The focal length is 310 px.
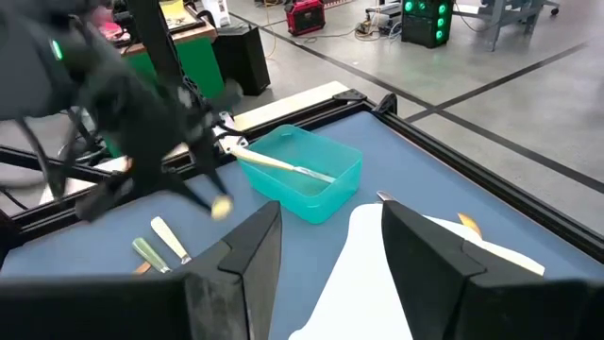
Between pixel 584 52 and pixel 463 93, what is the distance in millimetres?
1233

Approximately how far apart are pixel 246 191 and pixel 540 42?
356.4cm

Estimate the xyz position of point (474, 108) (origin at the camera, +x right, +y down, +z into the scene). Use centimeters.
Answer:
(126.7, -45.1, 222.4)

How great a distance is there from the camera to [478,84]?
2475 mm

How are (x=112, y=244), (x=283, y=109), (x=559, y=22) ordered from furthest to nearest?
(x=559, y=22), (x=283, y=109), (x=112, y=244)

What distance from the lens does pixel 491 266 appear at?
0.062 metres

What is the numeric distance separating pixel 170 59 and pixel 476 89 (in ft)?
8.385

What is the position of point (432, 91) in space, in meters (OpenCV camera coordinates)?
(1.086, -0.650, 2.516)

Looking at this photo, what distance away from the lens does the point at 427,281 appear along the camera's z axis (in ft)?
0.243

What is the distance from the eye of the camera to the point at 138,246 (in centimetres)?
47.8

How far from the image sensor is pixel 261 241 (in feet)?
0.242

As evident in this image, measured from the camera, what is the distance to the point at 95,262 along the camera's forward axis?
1.565 feet

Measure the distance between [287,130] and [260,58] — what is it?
2.659 meters

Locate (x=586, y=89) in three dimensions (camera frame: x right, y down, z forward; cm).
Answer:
(205.1, -57.8, 217.7)

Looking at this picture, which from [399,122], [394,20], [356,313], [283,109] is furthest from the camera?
[394,20]

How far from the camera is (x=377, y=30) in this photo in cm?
399.6

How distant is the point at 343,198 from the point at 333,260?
0.338 feet

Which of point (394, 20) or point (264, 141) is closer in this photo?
point (264, 141)

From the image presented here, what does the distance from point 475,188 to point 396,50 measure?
10.779 feet

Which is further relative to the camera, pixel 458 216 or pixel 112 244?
pixel 112 244

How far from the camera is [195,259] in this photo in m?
0.066

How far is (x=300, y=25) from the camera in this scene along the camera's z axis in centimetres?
442.5

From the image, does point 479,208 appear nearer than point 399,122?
Yes
